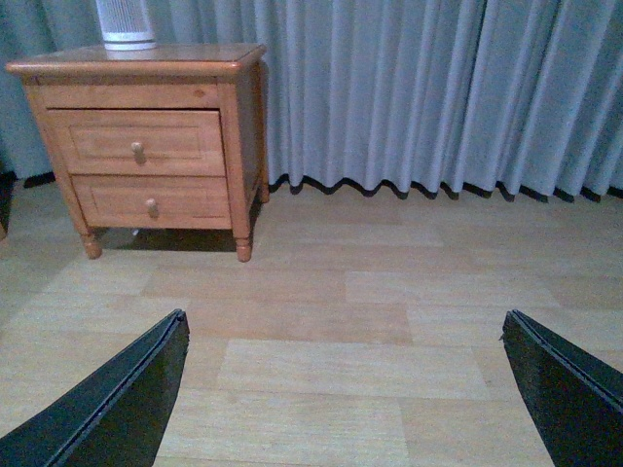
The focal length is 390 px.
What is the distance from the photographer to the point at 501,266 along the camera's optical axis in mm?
1043

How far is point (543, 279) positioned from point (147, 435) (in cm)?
111.4

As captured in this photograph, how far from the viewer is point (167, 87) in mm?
782

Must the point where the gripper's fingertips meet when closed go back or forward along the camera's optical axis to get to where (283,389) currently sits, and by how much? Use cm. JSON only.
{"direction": "forward", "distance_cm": 61.5}

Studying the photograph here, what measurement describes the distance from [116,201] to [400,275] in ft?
2.360

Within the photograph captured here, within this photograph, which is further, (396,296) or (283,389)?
(396,296)

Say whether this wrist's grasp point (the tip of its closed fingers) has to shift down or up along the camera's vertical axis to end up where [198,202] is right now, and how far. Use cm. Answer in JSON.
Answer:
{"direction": "up", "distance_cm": 10.4}

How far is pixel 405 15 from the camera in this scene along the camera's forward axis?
3.384 feet

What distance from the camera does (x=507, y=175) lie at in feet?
4.275

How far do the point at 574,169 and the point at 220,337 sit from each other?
1.191 metres

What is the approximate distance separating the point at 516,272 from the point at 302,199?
713 millimetres

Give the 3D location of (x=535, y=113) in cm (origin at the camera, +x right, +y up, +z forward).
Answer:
(67.2, 37.5, 115.3)

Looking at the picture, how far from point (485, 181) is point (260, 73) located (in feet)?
2.611

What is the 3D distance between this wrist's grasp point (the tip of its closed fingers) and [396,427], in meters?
0.642

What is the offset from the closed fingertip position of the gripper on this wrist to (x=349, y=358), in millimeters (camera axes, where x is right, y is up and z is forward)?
(69, -220, 681)

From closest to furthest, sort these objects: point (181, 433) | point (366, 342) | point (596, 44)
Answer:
point (181, 433) → point (366, 342) → point (596, 44)

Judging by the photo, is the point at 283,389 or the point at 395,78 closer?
the point at 283,389

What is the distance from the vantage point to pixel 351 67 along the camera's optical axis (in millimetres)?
1104

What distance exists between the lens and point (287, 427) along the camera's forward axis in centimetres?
65.0

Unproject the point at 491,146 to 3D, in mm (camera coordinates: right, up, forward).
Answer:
(565, 289, 1214)

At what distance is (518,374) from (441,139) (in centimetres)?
120.2

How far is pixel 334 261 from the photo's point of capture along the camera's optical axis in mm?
1067

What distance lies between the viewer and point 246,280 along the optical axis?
99.4cm

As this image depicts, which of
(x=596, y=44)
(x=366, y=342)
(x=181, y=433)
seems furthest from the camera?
(x=596, y=44)

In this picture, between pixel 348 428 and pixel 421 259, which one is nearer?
pixel 348 428

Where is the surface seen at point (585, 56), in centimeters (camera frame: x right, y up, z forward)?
(74.2, 49.2, 104.0)

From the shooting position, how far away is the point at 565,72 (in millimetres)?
1087
